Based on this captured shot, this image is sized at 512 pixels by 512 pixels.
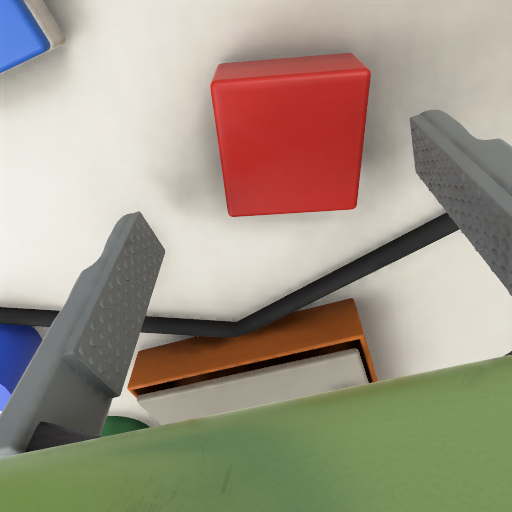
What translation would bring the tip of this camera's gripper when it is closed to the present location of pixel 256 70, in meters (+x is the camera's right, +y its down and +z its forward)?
(-0.006, -0.036, -0.023)

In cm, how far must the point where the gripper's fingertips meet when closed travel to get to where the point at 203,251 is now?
6.1

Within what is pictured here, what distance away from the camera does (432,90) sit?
142 mm

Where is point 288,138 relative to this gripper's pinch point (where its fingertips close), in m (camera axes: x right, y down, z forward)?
(0.004, -0.015, -0.019)

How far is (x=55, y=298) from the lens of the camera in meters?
0.211

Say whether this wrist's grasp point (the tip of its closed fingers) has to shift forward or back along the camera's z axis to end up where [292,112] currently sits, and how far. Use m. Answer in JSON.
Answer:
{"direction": "back", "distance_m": 0.024}

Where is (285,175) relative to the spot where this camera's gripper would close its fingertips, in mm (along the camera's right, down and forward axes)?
(4, -4, -10)

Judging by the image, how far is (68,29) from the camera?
5.11 inches

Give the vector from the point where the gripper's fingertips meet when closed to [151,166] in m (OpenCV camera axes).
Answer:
(-0.052, -0.014, 0.017)

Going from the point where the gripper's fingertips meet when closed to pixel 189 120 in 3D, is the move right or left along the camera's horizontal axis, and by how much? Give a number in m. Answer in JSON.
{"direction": "left", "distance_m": 0.033}

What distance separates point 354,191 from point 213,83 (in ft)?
0.203

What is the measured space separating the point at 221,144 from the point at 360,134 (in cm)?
4.7

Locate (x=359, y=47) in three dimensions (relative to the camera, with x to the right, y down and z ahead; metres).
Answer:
(0.037, -0.075, 0.133)

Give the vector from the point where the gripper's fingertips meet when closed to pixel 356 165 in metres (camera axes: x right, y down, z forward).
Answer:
(0.029, -0.007, -0.013)

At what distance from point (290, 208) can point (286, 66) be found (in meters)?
0.049

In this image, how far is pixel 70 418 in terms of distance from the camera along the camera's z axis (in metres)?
0.092

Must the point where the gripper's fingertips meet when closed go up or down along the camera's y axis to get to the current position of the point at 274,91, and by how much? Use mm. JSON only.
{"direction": "up", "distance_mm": 27}

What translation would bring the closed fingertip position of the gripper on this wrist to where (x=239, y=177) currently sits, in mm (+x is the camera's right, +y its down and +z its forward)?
(-13, -4, -10)

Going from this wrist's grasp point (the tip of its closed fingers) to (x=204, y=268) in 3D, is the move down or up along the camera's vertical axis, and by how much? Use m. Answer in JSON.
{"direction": "down", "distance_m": 0.031}

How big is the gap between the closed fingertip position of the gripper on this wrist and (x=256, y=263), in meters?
0.059
